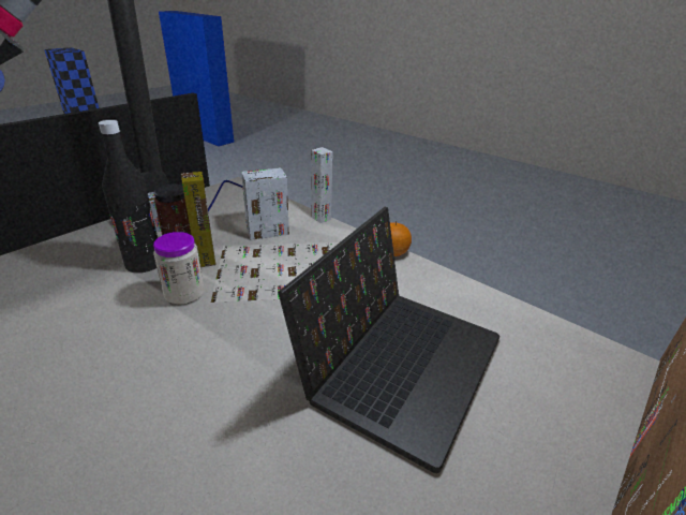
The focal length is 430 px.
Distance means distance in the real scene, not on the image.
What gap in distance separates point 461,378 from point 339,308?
221mm

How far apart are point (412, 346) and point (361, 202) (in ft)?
6.663

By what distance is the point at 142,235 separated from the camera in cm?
86.2

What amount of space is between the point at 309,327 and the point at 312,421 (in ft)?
0.440

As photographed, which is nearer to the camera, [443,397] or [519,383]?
[443,397]

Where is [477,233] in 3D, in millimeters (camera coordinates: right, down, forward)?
(753, -135, 2414)

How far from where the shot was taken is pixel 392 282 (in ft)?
2.686

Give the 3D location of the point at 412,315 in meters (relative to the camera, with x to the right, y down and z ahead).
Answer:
(0.128, 0.108, 0.795)

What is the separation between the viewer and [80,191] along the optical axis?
1.192 m

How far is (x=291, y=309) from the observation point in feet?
1.866

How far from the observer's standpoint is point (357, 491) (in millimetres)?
531

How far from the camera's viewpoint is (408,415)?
0.613m

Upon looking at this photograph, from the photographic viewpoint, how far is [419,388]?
65.4 centimetres

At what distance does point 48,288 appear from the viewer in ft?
2.782

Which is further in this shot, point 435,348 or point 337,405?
point 435,348

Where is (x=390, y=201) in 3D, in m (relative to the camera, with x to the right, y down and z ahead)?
(0.302, -0.356, 2.728)

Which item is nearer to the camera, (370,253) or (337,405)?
(337,405)

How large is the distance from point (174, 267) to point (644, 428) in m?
0.760

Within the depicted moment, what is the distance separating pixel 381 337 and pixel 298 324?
209 mm

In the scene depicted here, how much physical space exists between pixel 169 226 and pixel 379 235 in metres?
0.454

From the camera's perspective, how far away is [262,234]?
103.0 centimetres
